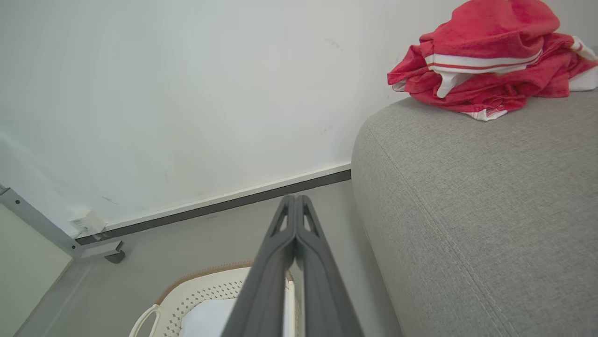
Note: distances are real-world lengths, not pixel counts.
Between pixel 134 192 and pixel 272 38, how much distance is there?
718 millimetres

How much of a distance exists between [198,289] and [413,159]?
0.508 m

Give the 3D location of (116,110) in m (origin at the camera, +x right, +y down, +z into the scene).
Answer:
(-0.529, -0.218, 0.645)

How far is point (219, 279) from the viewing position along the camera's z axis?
50.6 centimetres

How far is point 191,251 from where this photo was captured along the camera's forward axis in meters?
0.776

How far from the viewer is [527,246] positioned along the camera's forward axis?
169 millimetres

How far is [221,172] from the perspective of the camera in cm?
79.2

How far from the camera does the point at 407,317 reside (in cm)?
27.4

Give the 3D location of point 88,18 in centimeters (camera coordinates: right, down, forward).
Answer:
(-49.9, -39.7, 50.8)

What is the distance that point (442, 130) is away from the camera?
296 millimetres

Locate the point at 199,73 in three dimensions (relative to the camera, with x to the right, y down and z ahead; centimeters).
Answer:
(-26.3, -29.7, 59.8)

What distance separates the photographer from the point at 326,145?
0.744m

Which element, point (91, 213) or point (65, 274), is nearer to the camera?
point (65, 274)

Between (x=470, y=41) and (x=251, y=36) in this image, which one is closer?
(x=470, y=41)

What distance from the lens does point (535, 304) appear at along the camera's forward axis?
5.85 inches

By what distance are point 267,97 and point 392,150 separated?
1.415 ft

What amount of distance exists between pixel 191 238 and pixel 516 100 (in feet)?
2.981

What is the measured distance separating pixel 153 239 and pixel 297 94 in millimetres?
767

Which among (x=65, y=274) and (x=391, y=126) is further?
(x=65, y=274)

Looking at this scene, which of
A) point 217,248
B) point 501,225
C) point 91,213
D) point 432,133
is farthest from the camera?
point 91,213

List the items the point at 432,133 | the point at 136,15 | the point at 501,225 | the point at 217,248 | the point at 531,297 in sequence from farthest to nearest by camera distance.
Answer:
the point at 217,248, the point at 136,15, the point at 432,133, the point at 501,225, the point at 531,297

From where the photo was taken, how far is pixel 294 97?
0.645 meters

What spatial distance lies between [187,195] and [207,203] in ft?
0.255
